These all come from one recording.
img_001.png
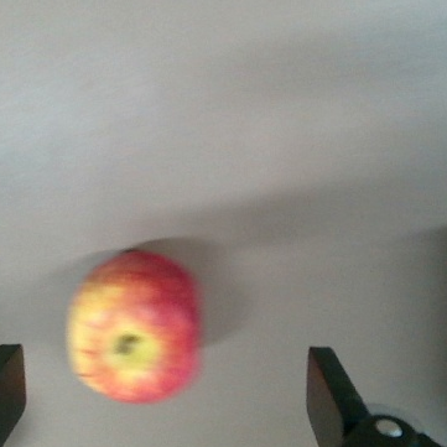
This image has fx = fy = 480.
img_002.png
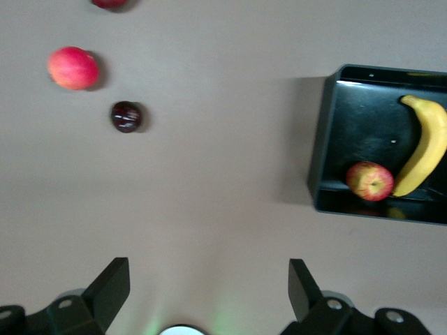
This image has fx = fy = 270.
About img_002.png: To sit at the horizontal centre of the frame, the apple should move left.
